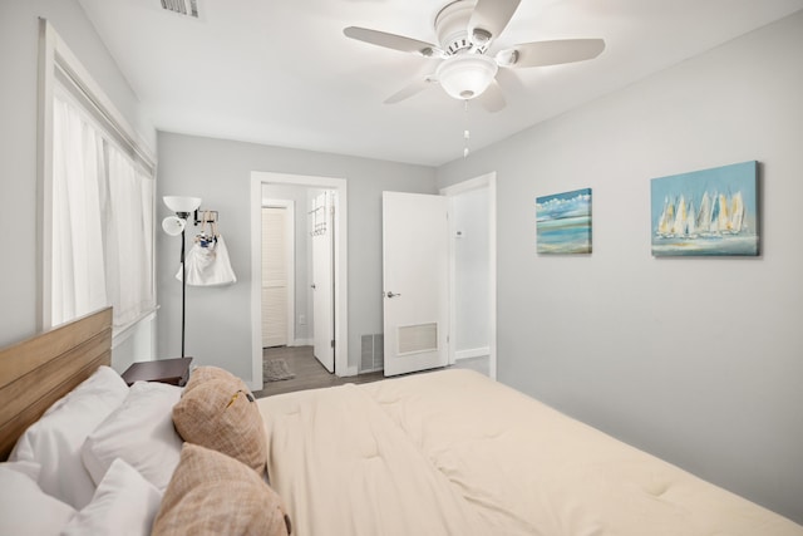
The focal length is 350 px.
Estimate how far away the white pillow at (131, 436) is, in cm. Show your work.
Edge pixels: (159, 383), (159, 490)
Physical size ~ 31.5 cm
Size in pixels = 490 - 383 = 107 px
Distance = focal length * physical size / size in pixels = 350 * 31.5 / 107 = 103.0 cm
